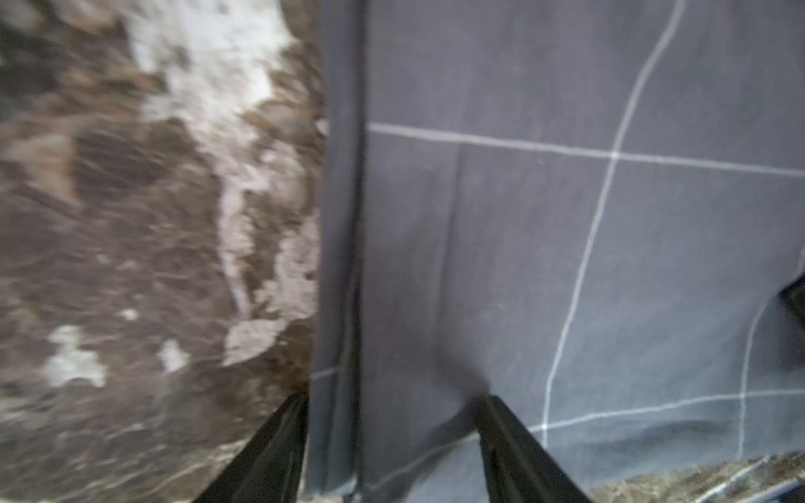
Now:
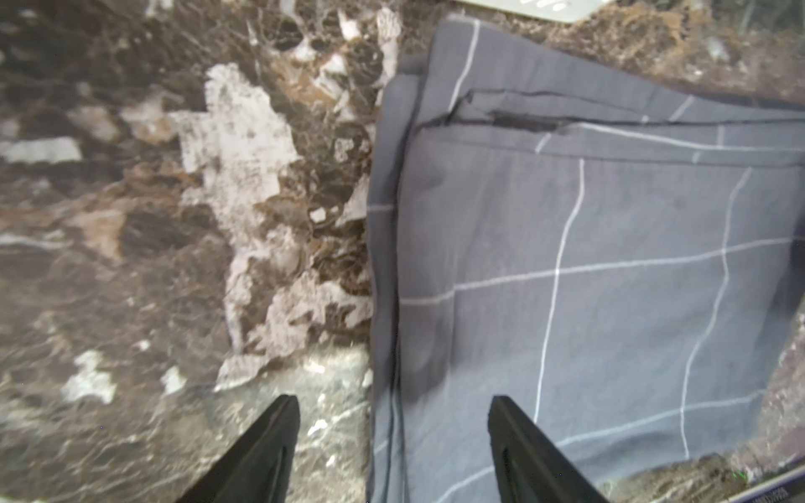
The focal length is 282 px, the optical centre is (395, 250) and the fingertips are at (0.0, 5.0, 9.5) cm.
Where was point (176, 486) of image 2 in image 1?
[196, 477]
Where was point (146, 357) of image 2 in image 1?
[135, 330]
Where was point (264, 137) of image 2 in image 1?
[241, 11]
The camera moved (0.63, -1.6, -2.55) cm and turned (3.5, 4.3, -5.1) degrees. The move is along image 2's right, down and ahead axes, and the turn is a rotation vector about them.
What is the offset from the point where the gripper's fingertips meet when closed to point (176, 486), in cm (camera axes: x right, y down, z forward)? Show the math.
Match in image 1: (196, 477)
Lens distortion: small
With the camera's turn undone = (196, 477) rotated by (-3.5, -4.3, 5.1) degrees = (127, 501)
Disparity in x = 127 − 176 = -49 px
Pixels from centre = 127 − 395 = -268 px
Depth = (focal length × move right − pixels from centre × move ahead) / disparity = (282 × 0.63 − (-268) × (-2.55)) / (-49) = (177.66 − 683.4) / (-49) = -505.74 / (-49) = 10.3 cm
Right of the camera ≈ -8.0 cm
Down from the camera ≈ 8.1 cm
From the fingertips = (right, down, depth) − fingertips = (-8.0, 8.1, 10.3) − (0.0, 5.0, 9.5) = (-8.0, 3.1, 0.8) cm
Between the fingers? no
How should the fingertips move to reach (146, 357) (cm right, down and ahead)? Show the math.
Match in image 1: (135, 330)
Lens distortion: small
With the camera's turn undone = (135, 330) rotated by (-3.5, -4.3, 5.1) degrees = (80, 329)
Disparity in x = 80 − 146 = -66 px
Pixels from centre = 80 − 395 = -315 px
Depth = (focal length × move right − pixels from centre × move ahead) / disparity = (282 × 0.63 − (-315) × (-2.55)) / (-66) = (177.66 − 803.25) / (-66) = -625.59 / (-66) = 9.5 cm
Right of the camera ≈ -8.4 cm
Down from the camera ≈ 3.4 cm
From the fingertips = (right, down, depth) − fingertips = (-8.4, 3.4, 9.5) − (0.0, 5.0, 9.5) = (-8.4, -1.6, 0.0) cm
Between the fingers? no
